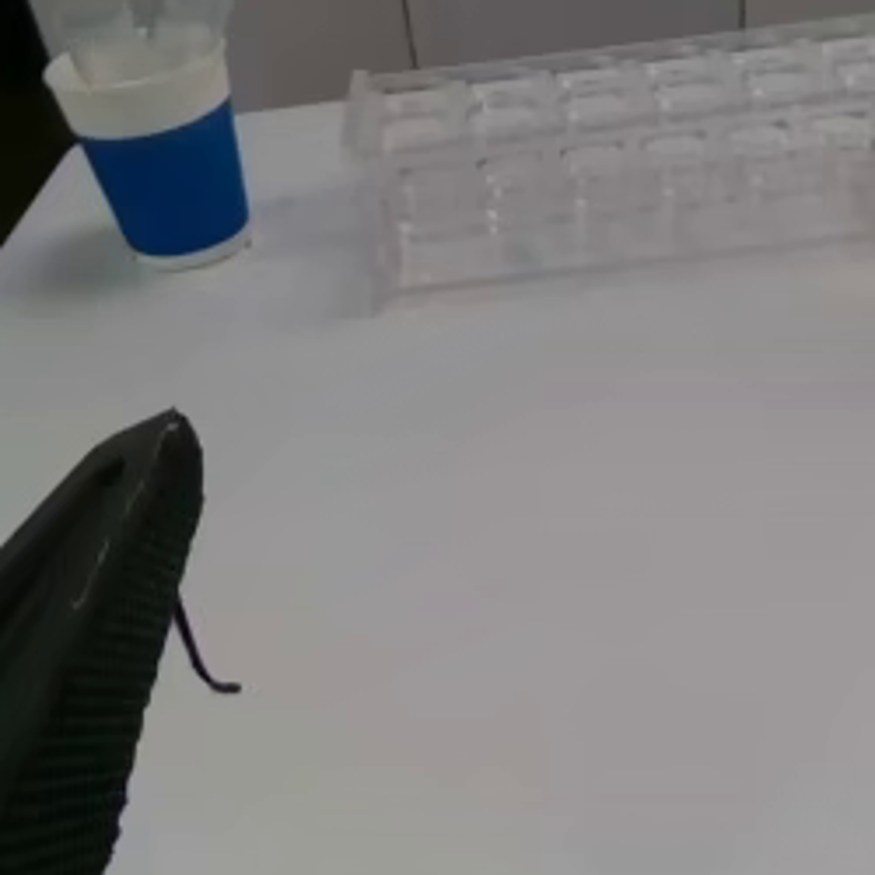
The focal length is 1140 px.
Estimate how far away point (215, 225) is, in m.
0.52
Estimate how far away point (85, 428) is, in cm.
43.6
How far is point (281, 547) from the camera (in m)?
0.37
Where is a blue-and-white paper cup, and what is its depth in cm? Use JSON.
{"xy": [148, 120], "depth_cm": 47.7}
